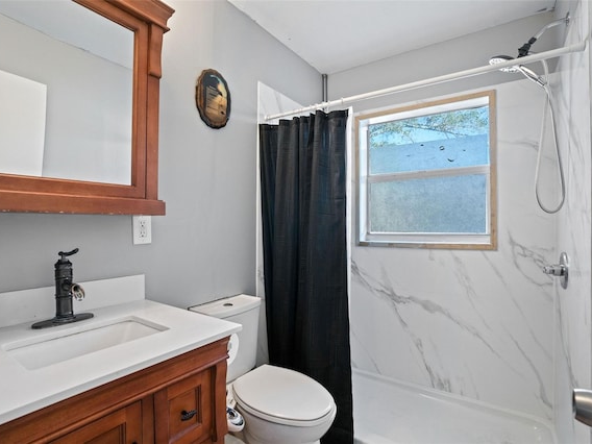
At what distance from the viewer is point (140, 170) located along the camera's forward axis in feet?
4.20

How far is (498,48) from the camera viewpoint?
200 centimetres

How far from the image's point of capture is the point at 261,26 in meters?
2.03

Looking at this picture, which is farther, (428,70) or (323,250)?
(428,70)

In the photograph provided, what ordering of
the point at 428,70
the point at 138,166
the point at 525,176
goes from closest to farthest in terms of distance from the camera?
1. the point at 138,166
2. the point at 525,176
3. the point at 428,70

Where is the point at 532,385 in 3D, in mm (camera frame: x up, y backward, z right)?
(-948, -1856, 1373)

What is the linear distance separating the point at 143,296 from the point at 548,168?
221cm

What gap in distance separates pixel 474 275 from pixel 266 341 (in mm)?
1364

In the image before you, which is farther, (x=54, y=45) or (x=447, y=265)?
(x=447, y=265)

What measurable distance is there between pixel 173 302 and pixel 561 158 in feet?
6.76

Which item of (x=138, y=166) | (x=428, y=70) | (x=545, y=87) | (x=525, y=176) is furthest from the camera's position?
(x=428, y=70)

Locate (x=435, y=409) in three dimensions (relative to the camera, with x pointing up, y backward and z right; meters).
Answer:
(-1.17, -2.01, 0.87)

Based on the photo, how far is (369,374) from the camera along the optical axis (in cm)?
235

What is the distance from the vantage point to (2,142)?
95 centimetres

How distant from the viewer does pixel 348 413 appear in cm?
165

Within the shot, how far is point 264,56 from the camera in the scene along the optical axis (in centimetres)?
206

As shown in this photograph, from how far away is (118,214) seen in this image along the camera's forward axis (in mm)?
1200

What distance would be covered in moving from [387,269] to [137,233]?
1.65 m

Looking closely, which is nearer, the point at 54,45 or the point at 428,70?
the point at 54,45

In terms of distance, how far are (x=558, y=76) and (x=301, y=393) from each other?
6.96 ft

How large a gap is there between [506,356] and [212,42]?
246 cm

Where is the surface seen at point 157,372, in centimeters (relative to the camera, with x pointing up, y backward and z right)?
(-39, -84, -36)

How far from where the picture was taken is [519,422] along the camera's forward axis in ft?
6.04
